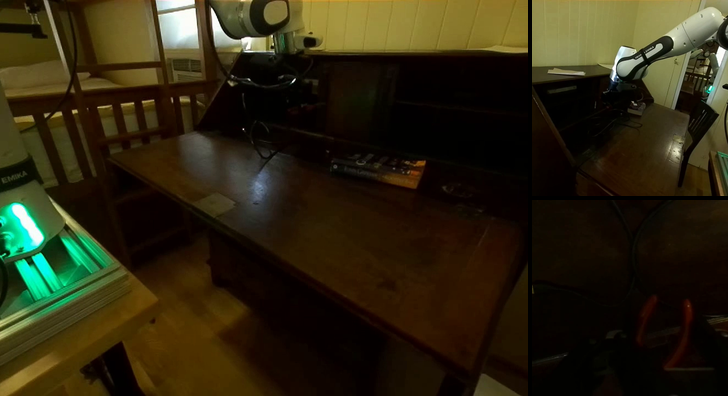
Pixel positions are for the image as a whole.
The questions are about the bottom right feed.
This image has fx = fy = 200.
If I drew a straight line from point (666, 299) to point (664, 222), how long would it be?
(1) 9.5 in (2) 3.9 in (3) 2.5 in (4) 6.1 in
(2) 3.9 in
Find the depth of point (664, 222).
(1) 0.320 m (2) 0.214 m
(2) 0.214 m
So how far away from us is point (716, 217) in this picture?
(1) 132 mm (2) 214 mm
(2) 214 mm
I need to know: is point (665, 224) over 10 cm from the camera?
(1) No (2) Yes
(2) Yes
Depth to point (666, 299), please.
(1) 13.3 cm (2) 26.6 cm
(2) 26.6 cm
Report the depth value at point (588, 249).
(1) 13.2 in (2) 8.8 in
(2) 8.8 in
